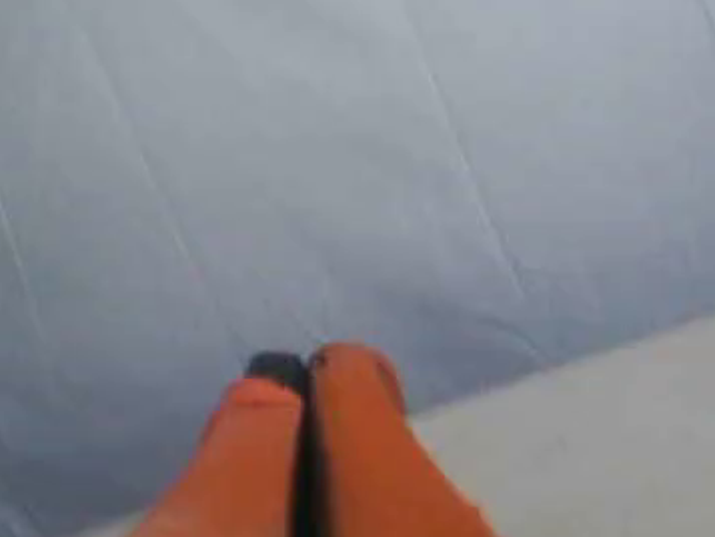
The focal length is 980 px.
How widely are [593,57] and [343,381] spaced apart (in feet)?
2.363

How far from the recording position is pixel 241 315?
0.840 m

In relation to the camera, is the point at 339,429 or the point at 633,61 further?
the point at 633,61

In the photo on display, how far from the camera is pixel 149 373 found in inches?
33.77

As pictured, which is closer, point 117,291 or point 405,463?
point 405,463

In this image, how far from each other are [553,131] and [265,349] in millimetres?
302

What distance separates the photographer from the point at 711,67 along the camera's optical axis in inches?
30.88

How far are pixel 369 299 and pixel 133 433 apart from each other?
9.48 inches

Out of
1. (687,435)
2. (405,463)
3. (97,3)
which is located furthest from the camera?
(97,3)

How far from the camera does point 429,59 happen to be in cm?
77.4

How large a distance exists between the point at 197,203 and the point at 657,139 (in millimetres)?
376

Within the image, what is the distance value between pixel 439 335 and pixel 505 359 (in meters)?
0.059

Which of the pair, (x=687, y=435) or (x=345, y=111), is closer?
(x=687, y=435)

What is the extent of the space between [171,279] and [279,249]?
0.313ft

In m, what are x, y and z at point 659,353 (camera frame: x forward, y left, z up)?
(0.643, -0.190, -0.052)

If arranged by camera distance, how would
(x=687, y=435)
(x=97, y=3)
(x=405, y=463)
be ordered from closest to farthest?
1. (x=405, y=463)
2. (x=687, y=435)
3. (x=97, y=3)

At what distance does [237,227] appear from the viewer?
2.673 ft

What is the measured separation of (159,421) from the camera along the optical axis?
0.872 meters

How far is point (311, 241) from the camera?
81.8 cm

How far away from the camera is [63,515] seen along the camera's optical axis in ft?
2.967

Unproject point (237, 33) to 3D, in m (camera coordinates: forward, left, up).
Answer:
(0.764, 0.095, 0.186)

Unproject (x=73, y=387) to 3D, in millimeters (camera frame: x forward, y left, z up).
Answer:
(863, 246, -102)

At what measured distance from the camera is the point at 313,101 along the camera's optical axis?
78.2 centimetres
